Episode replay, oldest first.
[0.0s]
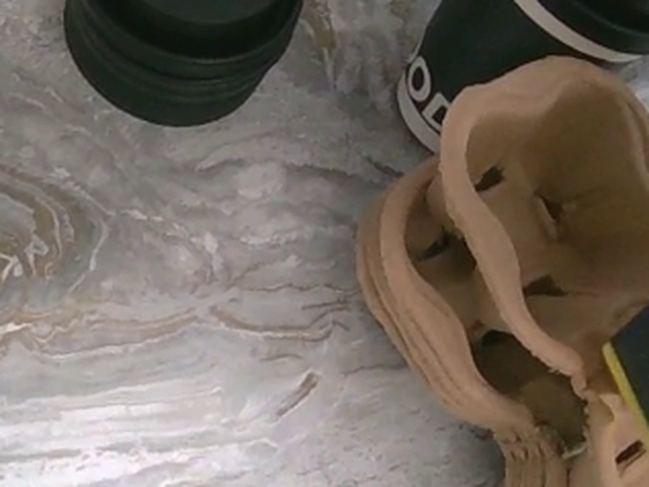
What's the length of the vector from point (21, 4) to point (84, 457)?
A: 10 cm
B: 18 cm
B
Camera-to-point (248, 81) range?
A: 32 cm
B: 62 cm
A
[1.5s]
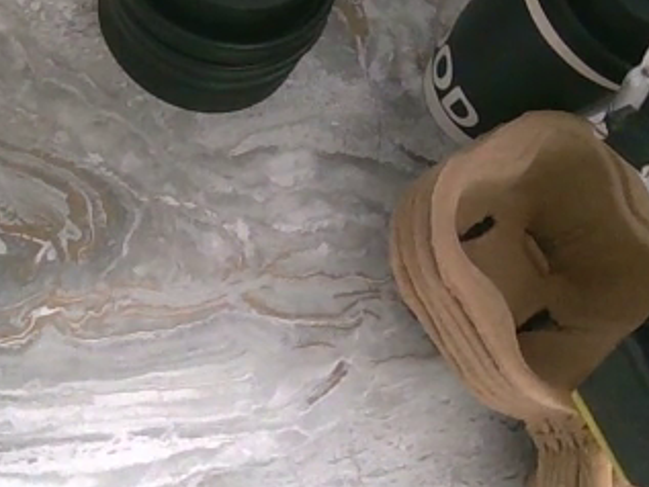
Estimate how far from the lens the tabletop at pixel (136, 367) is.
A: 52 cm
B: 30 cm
B
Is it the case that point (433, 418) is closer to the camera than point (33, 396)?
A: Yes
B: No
B
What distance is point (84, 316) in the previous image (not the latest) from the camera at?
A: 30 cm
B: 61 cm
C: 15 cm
A
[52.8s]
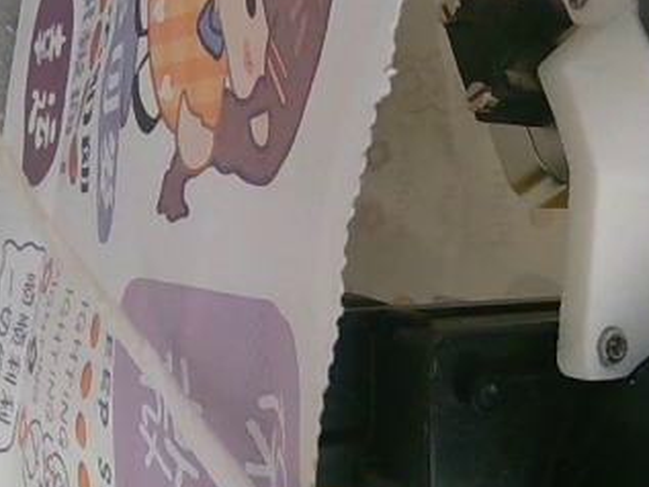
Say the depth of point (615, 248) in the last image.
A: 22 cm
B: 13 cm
B
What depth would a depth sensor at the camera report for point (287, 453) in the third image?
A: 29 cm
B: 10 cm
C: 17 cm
B
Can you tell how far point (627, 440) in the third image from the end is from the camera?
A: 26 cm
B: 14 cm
A
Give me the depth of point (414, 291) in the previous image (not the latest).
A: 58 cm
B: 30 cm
B
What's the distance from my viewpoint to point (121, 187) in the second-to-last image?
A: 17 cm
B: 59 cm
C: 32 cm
C
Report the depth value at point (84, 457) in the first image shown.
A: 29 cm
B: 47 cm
A
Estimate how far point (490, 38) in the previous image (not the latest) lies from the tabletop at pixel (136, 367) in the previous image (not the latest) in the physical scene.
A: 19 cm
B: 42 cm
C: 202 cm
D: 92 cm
A
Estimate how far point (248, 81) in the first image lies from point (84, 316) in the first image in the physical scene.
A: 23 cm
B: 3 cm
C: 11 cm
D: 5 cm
C
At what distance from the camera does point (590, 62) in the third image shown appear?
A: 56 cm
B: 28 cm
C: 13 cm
C
